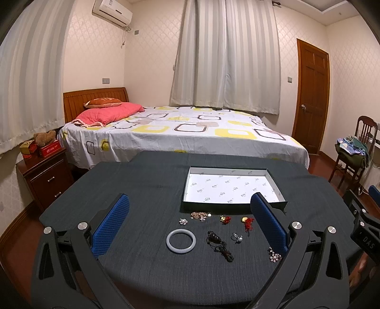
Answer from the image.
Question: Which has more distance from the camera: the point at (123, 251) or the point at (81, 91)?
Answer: the point at (81, 91)

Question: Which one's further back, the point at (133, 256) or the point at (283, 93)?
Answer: The point at (283, 93), I'd say.

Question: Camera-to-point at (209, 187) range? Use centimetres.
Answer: About 50.6 centimeters.

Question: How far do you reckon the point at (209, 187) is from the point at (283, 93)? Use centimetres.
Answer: Somewhere around 219.0 centimeters.

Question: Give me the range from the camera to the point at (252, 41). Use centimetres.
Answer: 154.5 centimeters from the camera.

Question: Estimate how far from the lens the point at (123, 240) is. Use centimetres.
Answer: The camera is 28.6 centimeters from the point at (123, 240).

